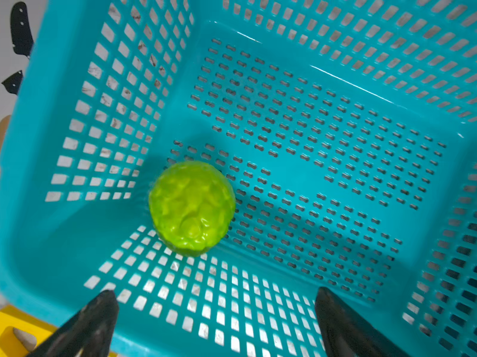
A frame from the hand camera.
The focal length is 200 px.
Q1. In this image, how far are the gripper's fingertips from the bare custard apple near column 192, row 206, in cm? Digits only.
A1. 6.0

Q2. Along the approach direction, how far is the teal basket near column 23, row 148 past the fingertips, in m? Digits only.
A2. 0.035

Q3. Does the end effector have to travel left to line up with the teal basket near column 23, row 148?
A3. yes

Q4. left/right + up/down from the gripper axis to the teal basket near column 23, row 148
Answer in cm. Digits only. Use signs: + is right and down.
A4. (-9.6, -5.9)

